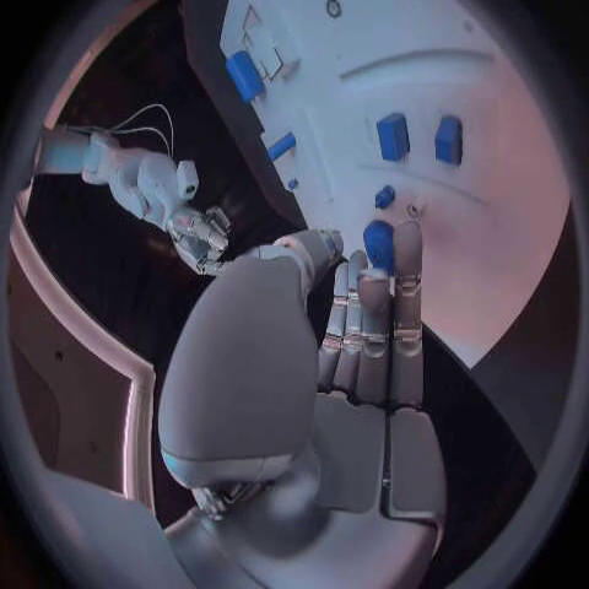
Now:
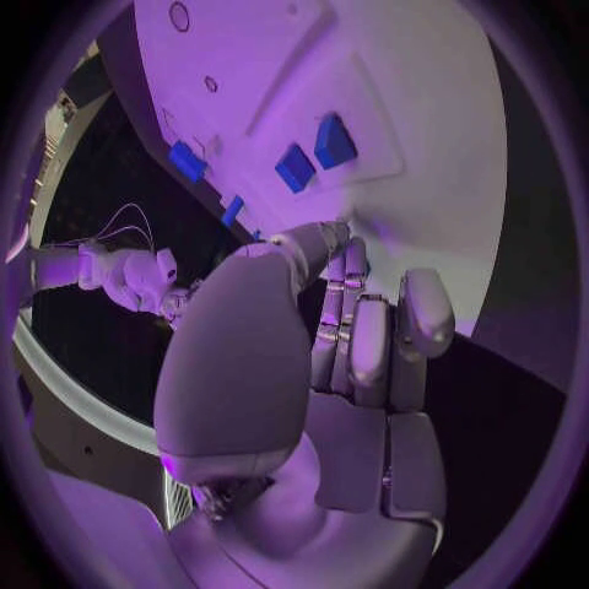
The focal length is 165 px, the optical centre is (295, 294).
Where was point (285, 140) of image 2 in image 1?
[390, 106]
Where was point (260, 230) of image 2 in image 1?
[299, 181]
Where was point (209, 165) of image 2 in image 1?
[266, 89]
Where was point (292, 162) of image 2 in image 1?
[398, 130]
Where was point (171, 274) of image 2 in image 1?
[189, 190]
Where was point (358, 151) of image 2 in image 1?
[461, 162]
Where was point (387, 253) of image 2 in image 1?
[434, 262]
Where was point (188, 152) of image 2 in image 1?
[251, 68]
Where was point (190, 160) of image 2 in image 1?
[251, 77]
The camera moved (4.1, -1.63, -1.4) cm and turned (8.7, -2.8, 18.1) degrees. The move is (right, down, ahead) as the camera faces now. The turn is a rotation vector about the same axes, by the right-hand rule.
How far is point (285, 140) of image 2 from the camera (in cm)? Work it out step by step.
Match in image 1: (390, 106)
Lens distortion: too large to triangulate
Depth ~ 9.7 cm
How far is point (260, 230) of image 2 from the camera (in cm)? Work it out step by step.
Match in image 1: (299, 181)
Lens distortion: too large to triangulate
Depth ~ 29.7 cm
